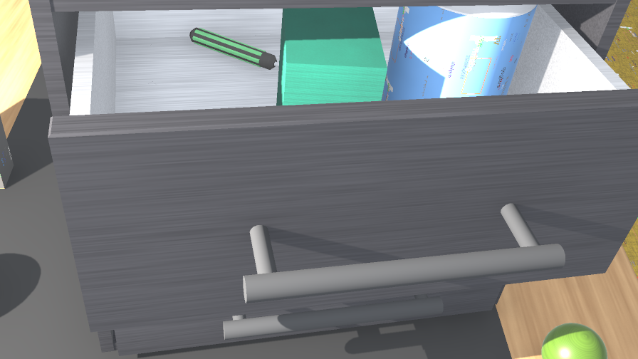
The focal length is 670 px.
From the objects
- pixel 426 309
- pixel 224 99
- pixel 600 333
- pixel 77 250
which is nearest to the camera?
pixel 77 250

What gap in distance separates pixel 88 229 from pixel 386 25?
33.6 cm

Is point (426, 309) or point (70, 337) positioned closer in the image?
point (426, 309)

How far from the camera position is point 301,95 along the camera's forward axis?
35.4 cm

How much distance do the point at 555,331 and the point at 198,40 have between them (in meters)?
0.32

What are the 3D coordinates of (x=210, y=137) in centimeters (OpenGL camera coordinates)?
(-4.0, 1.5, -24.6)

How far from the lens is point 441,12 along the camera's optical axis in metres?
0.35

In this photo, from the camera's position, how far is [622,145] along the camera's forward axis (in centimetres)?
29.8

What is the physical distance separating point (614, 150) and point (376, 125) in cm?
11.6

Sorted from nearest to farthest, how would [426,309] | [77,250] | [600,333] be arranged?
[77,250], [426,309], [600,333]

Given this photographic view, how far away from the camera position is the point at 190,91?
17.76 inches

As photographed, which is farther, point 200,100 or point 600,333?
point 600,333

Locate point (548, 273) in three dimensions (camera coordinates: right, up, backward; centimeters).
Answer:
(12.1, -4.9, -35.4)

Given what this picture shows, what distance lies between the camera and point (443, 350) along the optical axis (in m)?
0.48

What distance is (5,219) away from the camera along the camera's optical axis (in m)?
0.53

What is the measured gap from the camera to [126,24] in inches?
19.12

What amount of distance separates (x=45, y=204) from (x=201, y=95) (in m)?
0.19

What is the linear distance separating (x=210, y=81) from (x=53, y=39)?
0.17 meters

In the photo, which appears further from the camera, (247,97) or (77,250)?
(247,97)

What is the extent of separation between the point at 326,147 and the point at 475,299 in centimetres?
26.9

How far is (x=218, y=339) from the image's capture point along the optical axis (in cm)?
45.3

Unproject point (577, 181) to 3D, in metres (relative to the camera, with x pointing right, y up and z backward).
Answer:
(0.118, -0.001, -0.308)

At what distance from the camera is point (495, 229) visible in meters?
0.32
